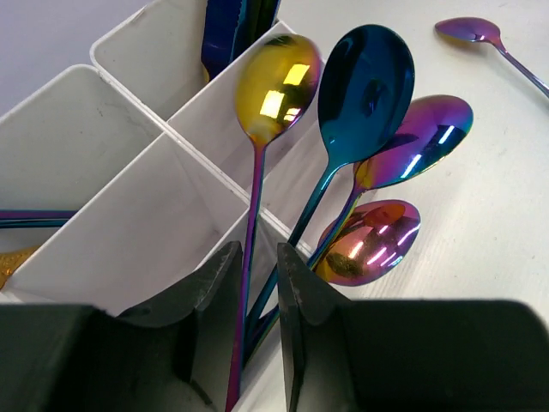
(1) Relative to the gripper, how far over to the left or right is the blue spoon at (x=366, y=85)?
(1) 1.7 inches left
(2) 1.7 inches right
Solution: (2) 1.7 inches right
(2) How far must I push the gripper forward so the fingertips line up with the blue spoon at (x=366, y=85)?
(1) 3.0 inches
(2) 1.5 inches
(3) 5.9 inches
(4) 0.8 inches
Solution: (2) 1.5 inches
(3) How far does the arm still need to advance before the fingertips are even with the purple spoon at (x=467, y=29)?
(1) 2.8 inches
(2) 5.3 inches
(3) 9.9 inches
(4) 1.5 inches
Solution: (3) 9.9 inches
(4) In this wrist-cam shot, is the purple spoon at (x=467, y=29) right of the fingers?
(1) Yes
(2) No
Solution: (1) Yes
